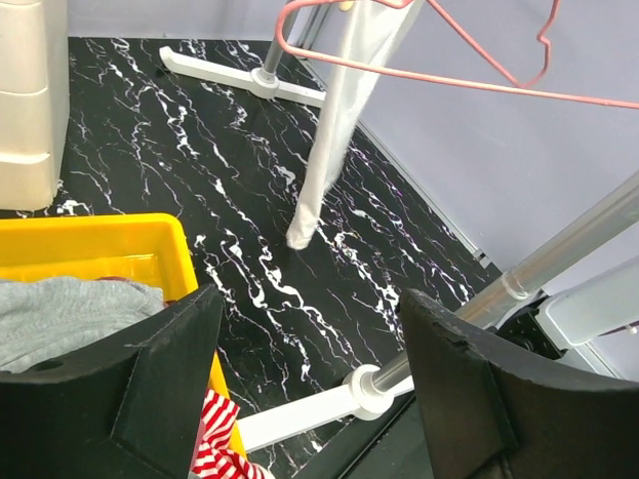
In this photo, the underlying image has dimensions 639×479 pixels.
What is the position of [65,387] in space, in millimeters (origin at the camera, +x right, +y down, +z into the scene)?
(-36, 21, 55)

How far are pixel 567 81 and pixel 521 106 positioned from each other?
7.8 cm

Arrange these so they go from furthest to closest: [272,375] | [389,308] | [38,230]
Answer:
1. [389,308]
2. [272,375]
3. [38,230]

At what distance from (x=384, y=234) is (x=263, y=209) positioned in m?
0.215

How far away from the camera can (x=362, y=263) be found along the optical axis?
618 millimetres

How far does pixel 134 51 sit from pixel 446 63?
1.891 feet

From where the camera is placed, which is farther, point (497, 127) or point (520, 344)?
point (497, 127)

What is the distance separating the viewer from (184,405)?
0.351ft

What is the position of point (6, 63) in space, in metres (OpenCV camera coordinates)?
(-0.246, -0.139, 0.311)

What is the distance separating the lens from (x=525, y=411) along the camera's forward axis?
0.065 m

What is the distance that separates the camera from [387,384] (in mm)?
431

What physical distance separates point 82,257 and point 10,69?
7.42 inches

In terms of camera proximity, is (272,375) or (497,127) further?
(497,127)

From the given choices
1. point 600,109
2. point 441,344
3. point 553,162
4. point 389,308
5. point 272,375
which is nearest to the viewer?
point 441,344

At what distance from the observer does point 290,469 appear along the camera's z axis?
1.319 feet

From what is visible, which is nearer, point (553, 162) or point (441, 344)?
point (441, 344)

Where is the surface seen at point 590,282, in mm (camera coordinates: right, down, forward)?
(302, 48, 443)

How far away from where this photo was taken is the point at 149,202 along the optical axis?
51.2 centimetres

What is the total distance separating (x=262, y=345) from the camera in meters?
0.467

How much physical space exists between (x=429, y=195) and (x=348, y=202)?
8.70 inches

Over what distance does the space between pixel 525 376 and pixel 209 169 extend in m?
0.573

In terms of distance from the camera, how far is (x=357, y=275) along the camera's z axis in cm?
59.9

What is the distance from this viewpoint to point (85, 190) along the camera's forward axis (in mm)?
482
